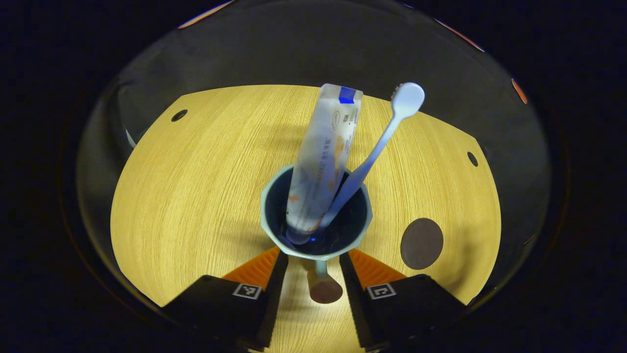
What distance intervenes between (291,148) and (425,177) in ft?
0.892

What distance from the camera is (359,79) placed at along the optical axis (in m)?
0.292

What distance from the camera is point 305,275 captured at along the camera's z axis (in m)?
0.177

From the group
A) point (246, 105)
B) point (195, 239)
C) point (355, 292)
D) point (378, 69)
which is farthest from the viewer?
point (246, 105)

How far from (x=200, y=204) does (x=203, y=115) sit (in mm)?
274

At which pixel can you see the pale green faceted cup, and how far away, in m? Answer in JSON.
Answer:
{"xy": [274, 235], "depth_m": 0.108}

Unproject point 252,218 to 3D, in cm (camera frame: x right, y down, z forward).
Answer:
(-8.8, 6.3, 21.1)

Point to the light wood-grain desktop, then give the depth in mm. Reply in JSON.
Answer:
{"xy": [196, 176], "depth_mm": 233}

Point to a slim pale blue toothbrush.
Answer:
(377, 147)

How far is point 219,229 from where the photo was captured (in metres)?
0.198

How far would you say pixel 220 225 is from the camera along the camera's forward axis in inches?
7.92

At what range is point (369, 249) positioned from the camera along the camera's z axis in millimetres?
198

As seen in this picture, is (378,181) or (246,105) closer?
(378,181)

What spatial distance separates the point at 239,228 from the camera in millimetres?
203

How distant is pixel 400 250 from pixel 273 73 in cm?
50.2

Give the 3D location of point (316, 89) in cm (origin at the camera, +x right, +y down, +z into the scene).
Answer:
(1.2, -27.4, 35.2)

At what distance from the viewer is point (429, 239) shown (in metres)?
0.200

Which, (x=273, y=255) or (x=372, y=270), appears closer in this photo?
(x=372, y=270)

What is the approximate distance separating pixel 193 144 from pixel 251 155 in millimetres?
161

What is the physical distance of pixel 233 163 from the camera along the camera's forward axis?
24.9cm
